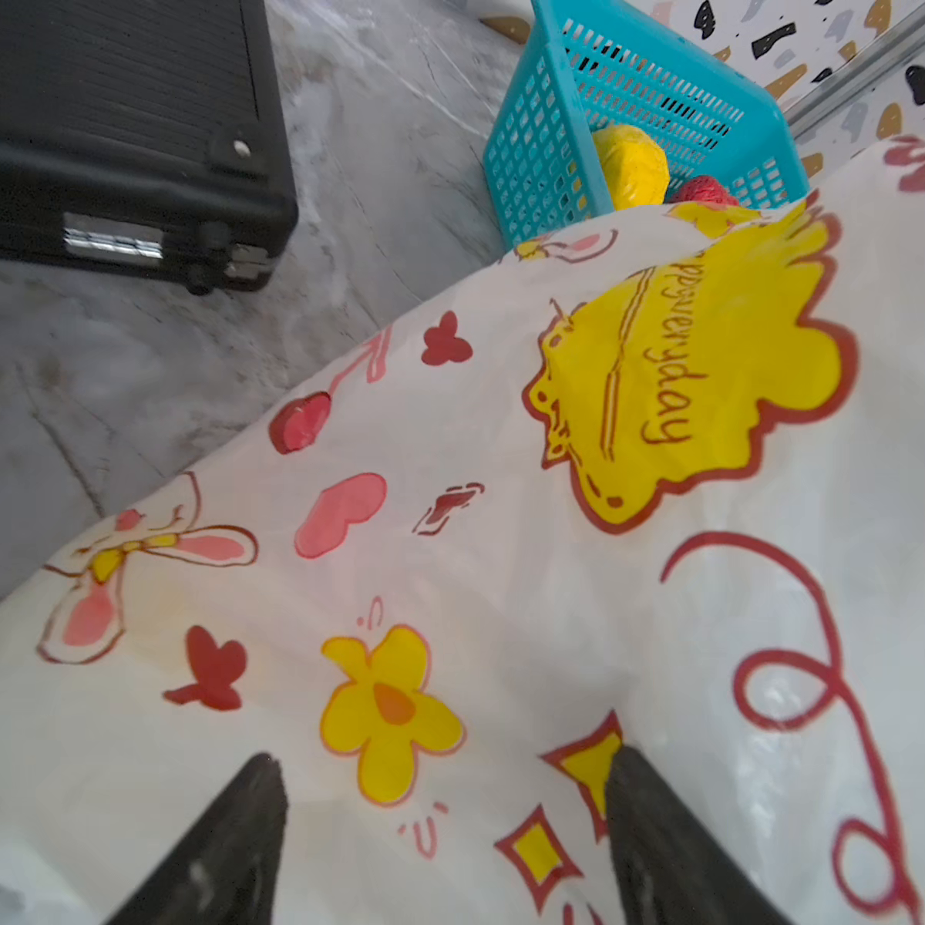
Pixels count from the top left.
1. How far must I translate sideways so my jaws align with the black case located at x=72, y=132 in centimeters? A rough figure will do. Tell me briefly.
Probably 13 cm to the left.
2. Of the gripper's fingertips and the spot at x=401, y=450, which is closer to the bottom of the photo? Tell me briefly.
The gripper's fingertips are closer to the bottom edge than the spot at x=401, y=450.
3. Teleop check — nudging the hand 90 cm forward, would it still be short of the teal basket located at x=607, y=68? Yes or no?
no
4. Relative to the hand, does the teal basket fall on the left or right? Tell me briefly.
Looks like right.
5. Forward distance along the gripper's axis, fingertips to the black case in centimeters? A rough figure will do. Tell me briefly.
Around 15 cm to go.
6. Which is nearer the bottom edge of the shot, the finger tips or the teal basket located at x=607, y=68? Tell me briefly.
The finger tips are closer to the bottom edge than the teal basket located at x=607, y=68.
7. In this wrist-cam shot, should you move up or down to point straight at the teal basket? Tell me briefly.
Up from the camera's view.
